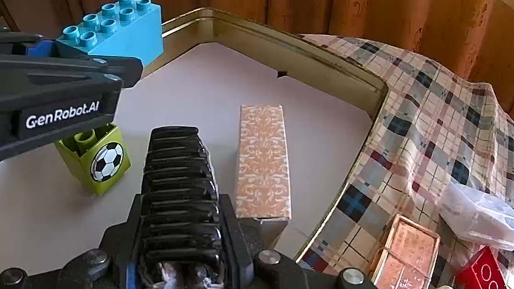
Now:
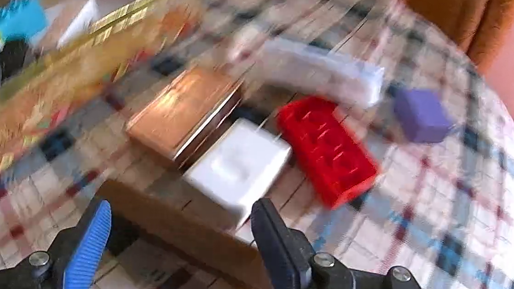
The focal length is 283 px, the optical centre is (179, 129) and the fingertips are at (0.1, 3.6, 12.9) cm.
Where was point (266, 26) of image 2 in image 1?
[419, 145]
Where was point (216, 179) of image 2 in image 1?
out of view
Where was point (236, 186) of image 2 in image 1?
out of view
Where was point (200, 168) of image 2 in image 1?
out of view
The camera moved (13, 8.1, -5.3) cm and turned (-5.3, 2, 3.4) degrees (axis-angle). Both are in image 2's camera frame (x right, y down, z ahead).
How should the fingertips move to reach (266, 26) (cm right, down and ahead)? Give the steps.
Match in image 1: (419, 145)
Lens distortion: too large to triangulate
Depth by eye ~ 24.8 cm
Right of the camera ~ 8.3 cm
Down from the camera ~ -9.8 cm
Offset = (right, down, depth) - fingertips = (8.3, -9.8, 24.8) - (0.1, 3.6, 12.9) = (8.2, -13.4, 11.9) cm
Between the fingers? no
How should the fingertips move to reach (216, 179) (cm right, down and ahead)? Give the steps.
Match in image 1: out of view, so can't triangulate
Depth by eye ~ 13.3 cm
Right of the camera = (x - centre x) * depth / focal length = (216 - 179) * 13.3 / 283 = 1.7 cm
Down from the camera = (y - centre y) * depth / focal length = (179 - 129) * 13.3 / 283 = 2.3 cm
Offset = (right, down, depth) - fingertips = (1.7, 2.3, 13.3) - (0.1, 3.6, 12.9) = (1.6, -1.3, 0.4) cm
Between the fingers? maybe
